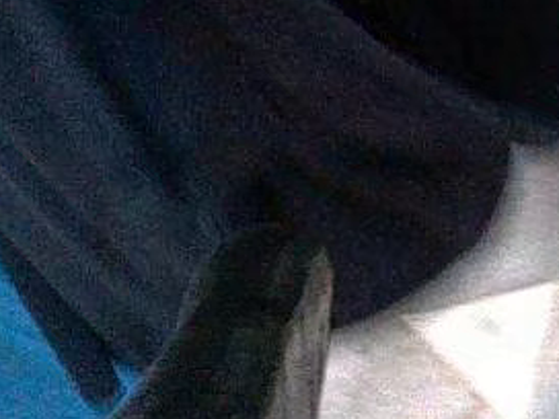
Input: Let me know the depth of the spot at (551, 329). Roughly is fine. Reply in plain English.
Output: Along the camera's viewing axis, the spot at (551, 329) is 80cm out.
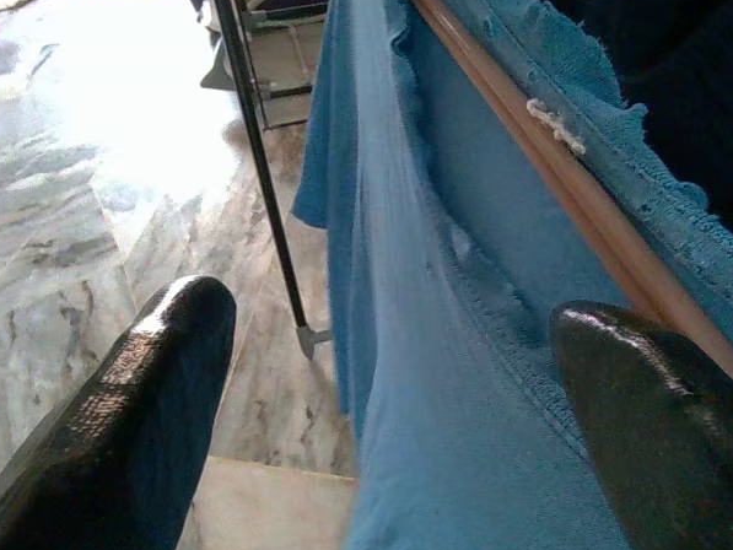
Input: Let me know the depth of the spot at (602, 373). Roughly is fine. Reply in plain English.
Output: Along the camera's viewing axis, the spot at (602, 373) is 8cm out.
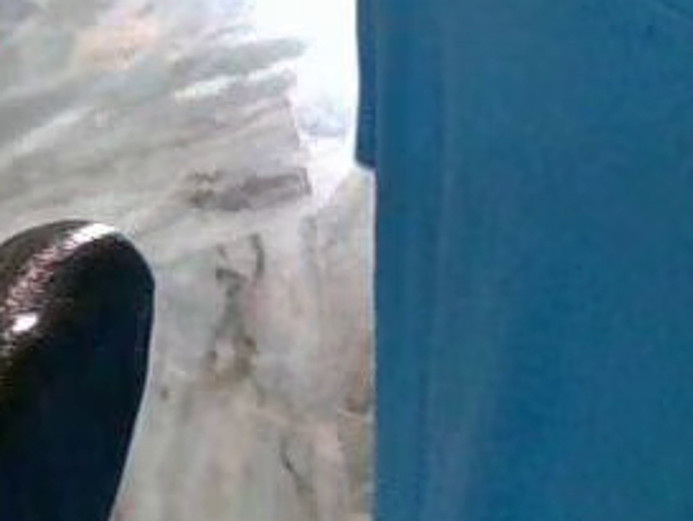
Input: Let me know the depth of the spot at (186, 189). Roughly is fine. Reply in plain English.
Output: Along the camera's viewing axis, the spot at (186, 189) is 138cm out.
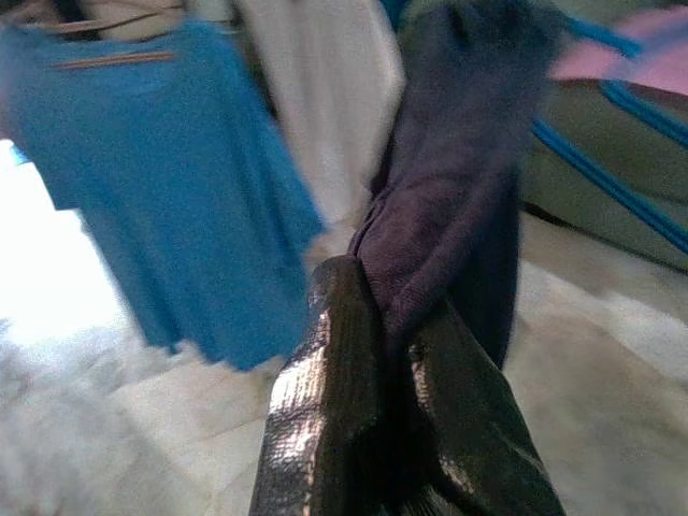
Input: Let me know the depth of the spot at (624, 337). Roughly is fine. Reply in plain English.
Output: Along the camera's viewing axis, the spot at (624, 337) is 89cm out.
